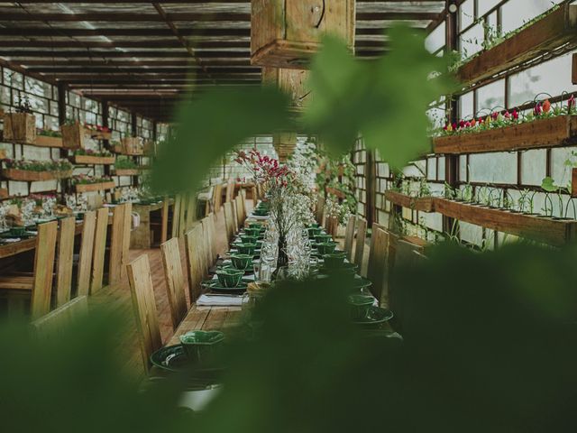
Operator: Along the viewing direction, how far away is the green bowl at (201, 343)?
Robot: 251.0 centimeters.
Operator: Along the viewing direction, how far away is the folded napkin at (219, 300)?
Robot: 465.8 centimeters.
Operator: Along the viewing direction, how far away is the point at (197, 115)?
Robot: 166.5 centimeters.
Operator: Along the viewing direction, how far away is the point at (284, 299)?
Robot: 171.4 centimeters.
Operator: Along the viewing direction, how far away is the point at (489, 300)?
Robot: 169.8 centimeters.
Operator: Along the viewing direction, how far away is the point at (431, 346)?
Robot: 170.1 centimeters.
